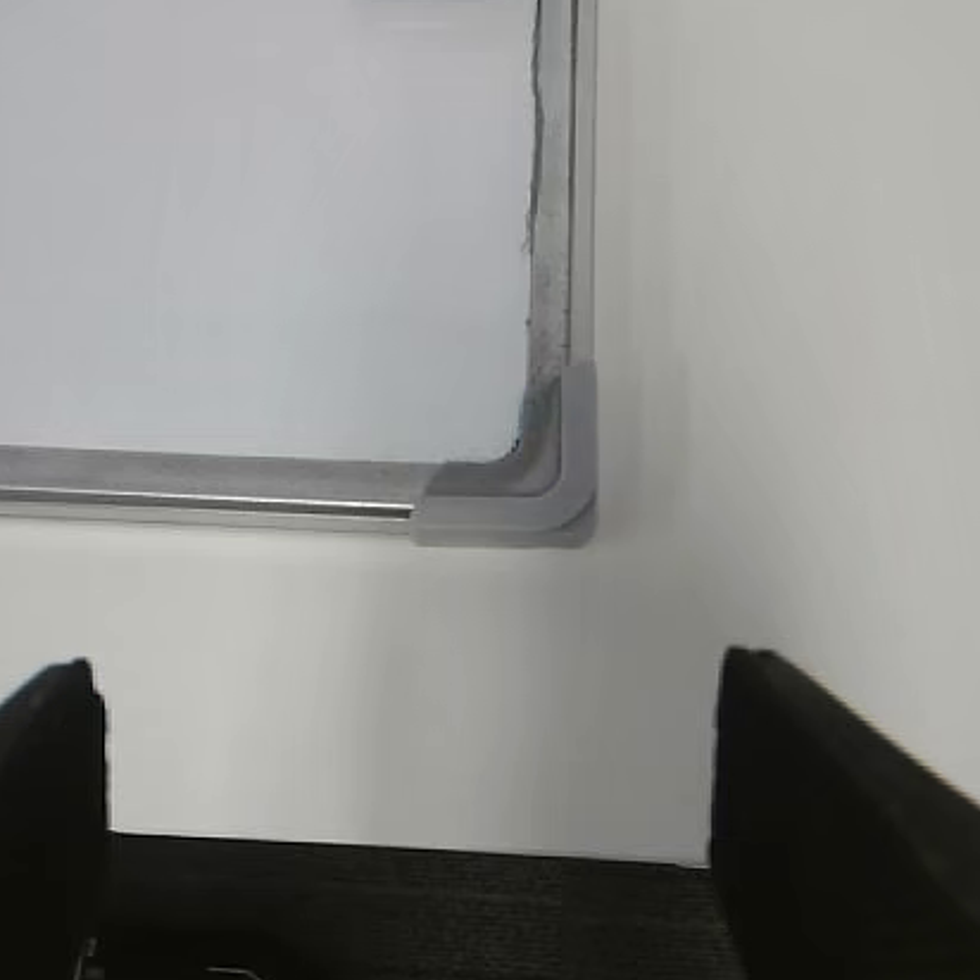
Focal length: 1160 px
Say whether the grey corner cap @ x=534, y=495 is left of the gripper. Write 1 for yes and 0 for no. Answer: 0
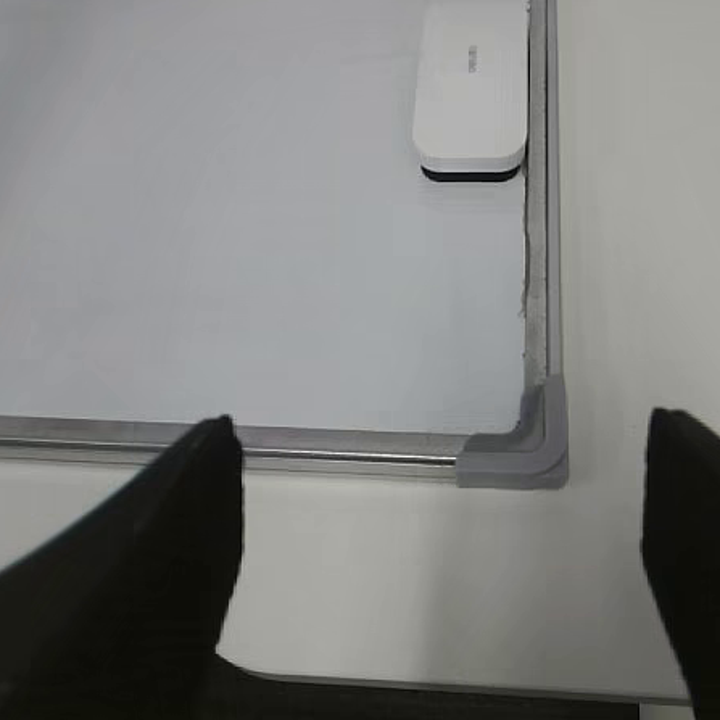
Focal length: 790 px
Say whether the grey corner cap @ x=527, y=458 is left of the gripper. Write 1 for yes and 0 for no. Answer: 0
